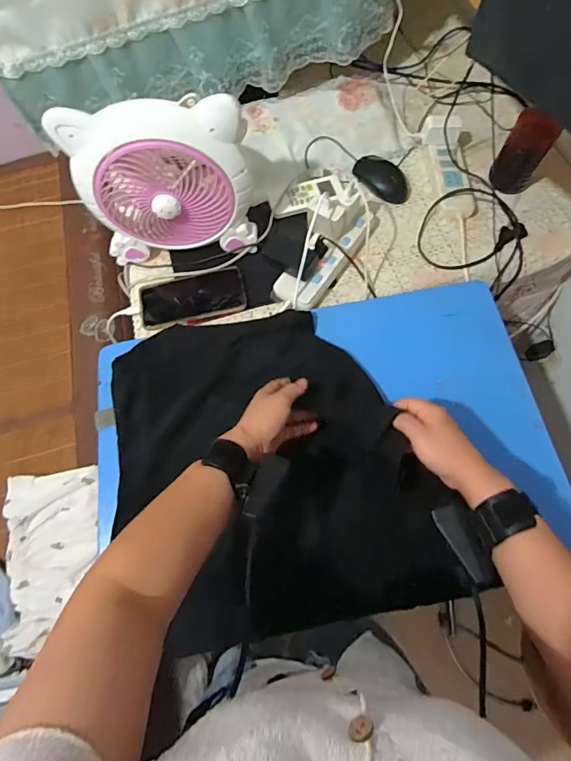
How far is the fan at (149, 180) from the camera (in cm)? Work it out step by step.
Edge pixels: (41, 125), (246, 125)
Physical span: about 28.9 cm
Apparent span = 246 - 41 = 205 px
Focal length: about 450 px
Distance = focal length * physical span / apparent span = 450 * 28.9 / 205 = 63.4 cm
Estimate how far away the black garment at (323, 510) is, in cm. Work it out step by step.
Edge pixels: (110, 537), (422, 469)
Physical span: about 41.5 cm
Apparent span = sqrt((422 - 110)^2 + (537 - 469)^2) = 319 px
Distance = focal length * physical span / apparent span = 450 * 41.5 / 319 = 58.5 cm
